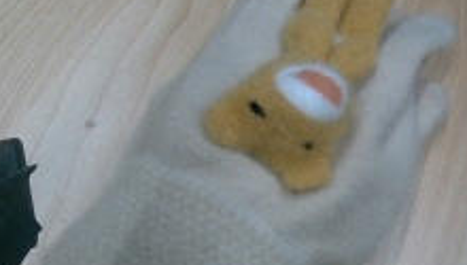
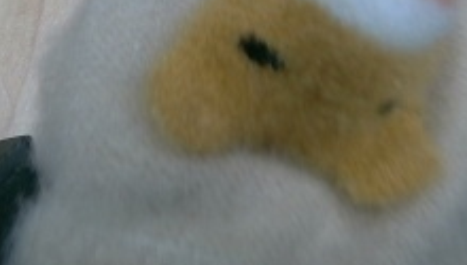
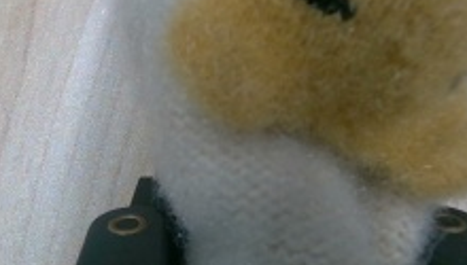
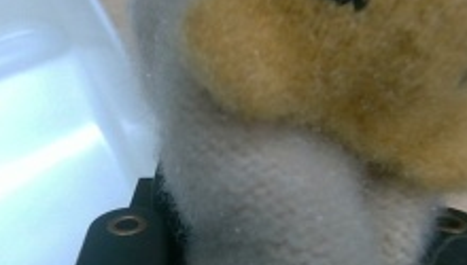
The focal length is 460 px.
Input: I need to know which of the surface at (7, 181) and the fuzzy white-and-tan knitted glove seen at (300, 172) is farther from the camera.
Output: The surface at (7, 181)
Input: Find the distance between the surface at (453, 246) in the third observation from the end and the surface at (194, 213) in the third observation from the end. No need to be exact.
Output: 5 centimeters
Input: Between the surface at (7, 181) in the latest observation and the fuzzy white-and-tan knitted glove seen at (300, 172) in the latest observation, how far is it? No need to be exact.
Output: 23 centimeters
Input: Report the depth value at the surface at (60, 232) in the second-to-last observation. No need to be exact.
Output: 11 centimeters
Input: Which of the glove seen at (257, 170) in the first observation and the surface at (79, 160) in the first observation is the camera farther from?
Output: The surface at (79, 160) in the first observation
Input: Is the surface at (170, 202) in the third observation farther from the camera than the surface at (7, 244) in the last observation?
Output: No
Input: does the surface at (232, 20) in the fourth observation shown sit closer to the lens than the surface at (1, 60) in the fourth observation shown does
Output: Yes
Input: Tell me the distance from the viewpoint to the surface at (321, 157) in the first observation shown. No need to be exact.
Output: 13 centimeters
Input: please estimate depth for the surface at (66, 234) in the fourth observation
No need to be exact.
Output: 24 centimeters
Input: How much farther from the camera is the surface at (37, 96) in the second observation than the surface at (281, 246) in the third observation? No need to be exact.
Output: 5 centimeters
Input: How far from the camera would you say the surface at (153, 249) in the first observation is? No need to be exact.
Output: 12 centimeters
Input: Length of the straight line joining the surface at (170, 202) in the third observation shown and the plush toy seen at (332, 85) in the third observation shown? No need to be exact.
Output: 3 centimeters
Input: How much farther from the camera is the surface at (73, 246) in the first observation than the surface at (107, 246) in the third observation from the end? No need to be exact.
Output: 5 centimeters
